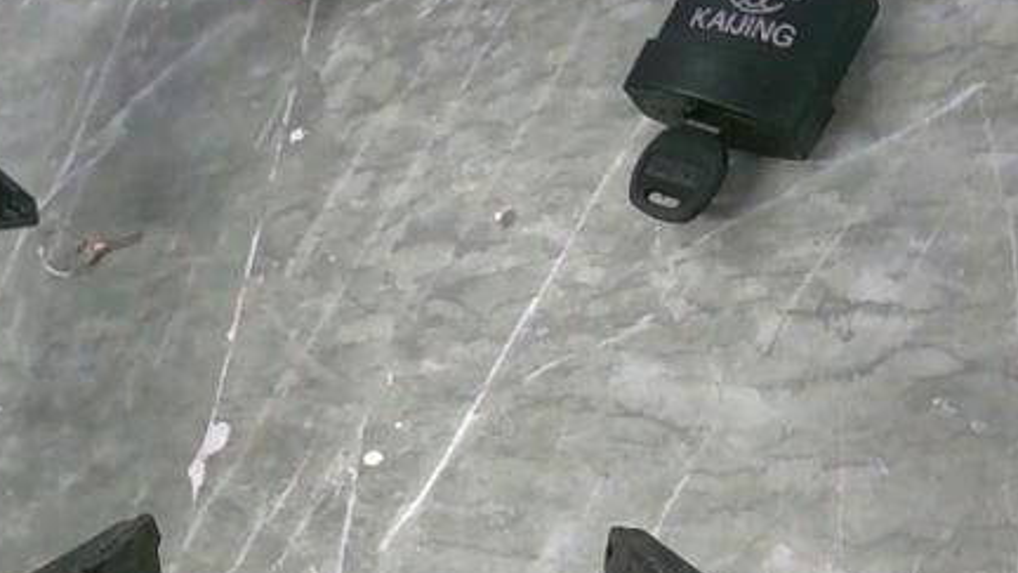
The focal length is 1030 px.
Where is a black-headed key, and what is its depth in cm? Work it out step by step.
Location: (677, 170)
Edges: (657, 217), (701, 130)
Span in pixels = sqrt((701 - 657)^2 + (217 - 130)^2) = 97 px
Real span: about 2.7 cm
Depth = focal length * real span / span in pixels = 1030 * 2.7 / 97 = 28.7 cm
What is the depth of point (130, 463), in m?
0.434
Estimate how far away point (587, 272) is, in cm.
32.6
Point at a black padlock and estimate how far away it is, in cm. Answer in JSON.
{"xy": [752, 31], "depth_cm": 27.8}
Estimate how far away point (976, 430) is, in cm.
25.4
